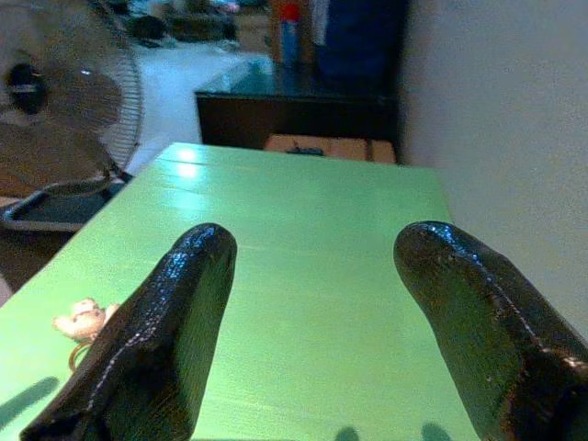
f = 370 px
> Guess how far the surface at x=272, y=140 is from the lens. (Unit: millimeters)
Roughly 885 millimeters.
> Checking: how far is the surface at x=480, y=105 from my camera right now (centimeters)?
Roughly 41.7 centimeters.
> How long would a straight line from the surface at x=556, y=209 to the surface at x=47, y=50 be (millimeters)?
Roughly 819 millimeters.
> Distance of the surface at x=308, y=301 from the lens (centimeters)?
Roughly 34.2 centimeters.
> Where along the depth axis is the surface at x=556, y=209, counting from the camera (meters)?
Roughly 0.263 meters.
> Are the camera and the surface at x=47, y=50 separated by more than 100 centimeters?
No.
